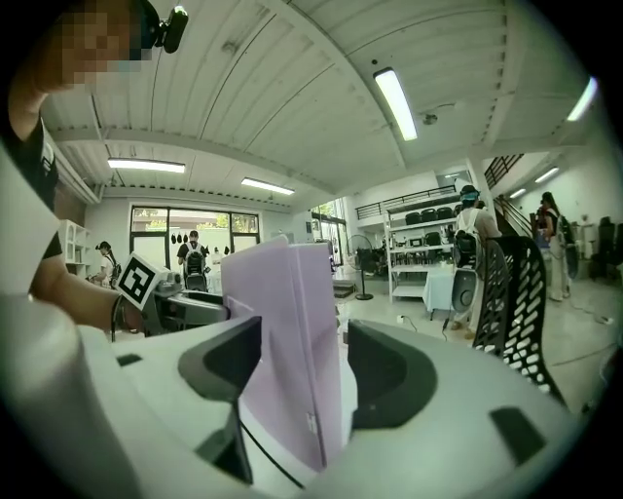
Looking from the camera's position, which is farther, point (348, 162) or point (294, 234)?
point (294, 234)

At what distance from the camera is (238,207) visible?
4053 millimetres

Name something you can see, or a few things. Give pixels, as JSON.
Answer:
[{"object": "file holder", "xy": [516, 293]}]

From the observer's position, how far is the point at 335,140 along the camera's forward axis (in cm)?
206.1

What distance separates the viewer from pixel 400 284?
3035 mm

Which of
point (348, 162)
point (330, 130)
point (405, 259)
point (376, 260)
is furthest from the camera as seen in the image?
point (376, 260)

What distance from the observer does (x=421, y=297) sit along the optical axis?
2.39 m

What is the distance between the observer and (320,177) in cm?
331.9

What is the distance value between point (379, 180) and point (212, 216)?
4.45 meters

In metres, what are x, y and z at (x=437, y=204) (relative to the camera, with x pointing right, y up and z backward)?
(2.564, 0.864, -2.175)

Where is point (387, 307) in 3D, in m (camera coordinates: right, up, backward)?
(1.538, -1.057, -2.363)

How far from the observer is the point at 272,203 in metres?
4.68

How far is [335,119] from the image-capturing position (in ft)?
5.29

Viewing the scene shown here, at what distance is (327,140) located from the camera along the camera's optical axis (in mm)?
2057

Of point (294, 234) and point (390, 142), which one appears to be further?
point (294, 234)

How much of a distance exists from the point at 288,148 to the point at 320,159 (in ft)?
2.29

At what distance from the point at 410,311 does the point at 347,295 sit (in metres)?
1.59

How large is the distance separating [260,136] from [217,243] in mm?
3027
